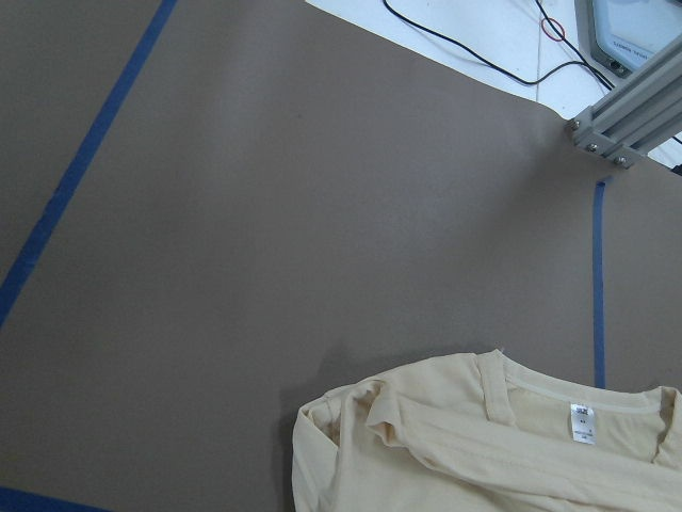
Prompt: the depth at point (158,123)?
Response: 33.2 cm

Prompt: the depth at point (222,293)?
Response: 30.4 cm

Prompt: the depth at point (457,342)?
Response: 34.7 cm

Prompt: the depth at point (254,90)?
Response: 36.7 cm

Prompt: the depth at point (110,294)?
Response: 28.2 cm

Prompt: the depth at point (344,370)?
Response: 31.2 cm

